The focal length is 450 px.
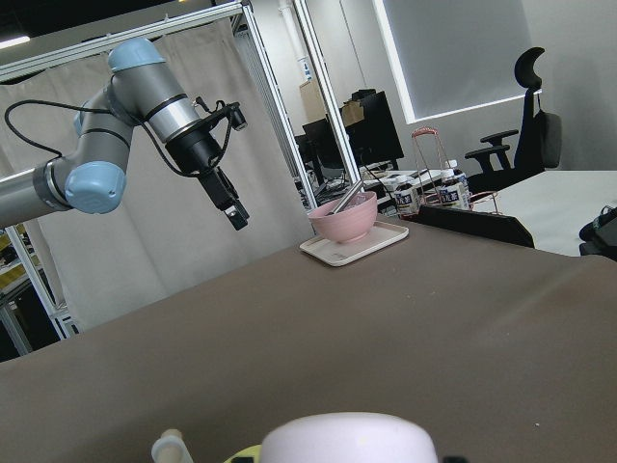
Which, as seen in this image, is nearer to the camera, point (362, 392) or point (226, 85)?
point (362, 392)

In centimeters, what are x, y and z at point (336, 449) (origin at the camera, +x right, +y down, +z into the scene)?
(0.7, 5.8, 11.7)

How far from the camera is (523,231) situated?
2.670ft

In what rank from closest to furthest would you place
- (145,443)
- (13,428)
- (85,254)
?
(145,443), (13,428), (85,254)

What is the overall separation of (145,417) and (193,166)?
387mm

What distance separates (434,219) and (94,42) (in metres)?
1.512

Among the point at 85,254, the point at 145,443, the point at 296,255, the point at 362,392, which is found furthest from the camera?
the point at 85,254

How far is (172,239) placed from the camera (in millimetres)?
1912

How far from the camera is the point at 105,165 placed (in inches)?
23.02

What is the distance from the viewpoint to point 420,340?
0.625m

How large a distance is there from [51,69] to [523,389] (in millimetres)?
1940

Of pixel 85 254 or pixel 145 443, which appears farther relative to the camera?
pixel 85 254

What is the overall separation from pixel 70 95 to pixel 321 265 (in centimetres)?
133.1

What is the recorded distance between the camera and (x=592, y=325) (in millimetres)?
528

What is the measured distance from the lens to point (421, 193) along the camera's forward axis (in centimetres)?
123.8

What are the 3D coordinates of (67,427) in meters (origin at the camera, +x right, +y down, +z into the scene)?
(-0.398, 0.325, 0.729)

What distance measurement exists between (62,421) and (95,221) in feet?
3.943

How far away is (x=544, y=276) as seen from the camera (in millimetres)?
681

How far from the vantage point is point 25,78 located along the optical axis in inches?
68.47

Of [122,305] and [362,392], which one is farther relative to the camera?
[122,305]

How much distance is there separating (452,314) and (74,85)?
1.735 meters

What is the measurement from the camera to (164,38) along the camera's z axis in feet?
6.040

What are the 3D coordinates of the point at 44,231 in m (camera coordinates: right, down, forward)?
(-1.049, 0.007, 1.763)
